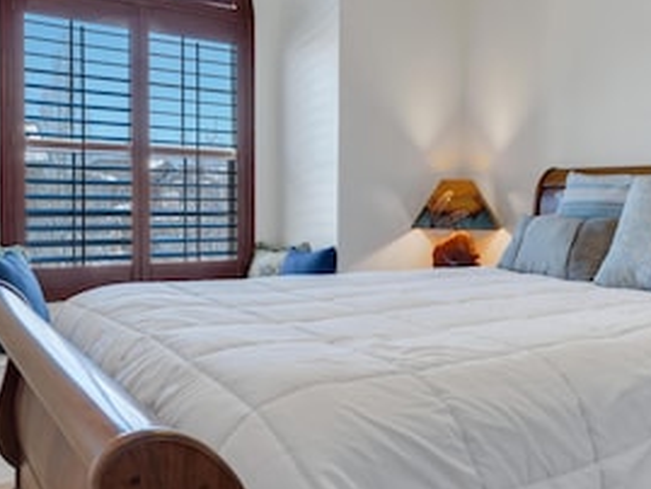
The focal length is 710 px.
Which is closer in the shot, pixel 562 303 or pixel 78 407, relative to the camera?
pixel 78 407

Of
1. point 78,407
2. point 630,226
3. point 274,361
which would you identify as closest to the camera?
point 78,407

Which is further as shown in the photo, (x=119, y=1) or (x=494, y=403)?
(x=119, y=1)

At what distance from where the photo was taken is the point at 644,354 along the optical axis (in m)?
1.38

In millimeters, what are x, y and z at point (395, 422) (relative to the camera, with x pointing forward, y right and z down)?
(1076, 112, 266)

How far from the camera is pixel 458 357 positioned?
1.31 metres

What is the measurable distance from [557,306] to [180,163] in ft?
9.60

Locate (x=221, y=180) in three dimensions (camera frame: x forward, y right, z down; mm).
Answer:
(4505, -591, -395)

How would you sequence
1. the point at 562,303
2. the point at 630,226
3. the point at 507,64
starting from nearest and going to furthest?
the point at 562,303
the point at 630,226
the point at 507,64

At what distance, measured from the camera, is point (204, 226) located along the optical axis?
4458 millimetres

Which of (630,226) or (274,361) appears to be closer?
(274,361)

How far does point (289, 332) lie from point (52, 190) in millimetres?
2850

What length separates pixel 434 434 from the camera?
108 centimetres

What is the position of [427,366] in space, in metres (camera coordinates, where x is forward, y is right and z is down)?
(1.25, 0.19, 0.21)

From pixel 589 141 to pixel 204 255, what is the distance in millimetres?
2355

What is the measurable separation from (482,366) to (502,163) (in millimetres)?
2833

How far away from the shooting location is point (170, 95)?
432 centimetres

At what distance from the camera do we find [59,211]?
4.09 meters

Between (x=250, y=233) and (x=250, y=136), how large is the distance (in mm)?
600

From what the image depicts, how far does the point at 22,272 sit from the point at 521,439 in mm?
2629

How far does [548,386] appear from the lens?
1.24 meters

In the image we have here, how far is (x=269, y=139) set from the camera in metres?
4.62

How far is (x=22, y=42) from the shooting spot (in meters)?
3.99
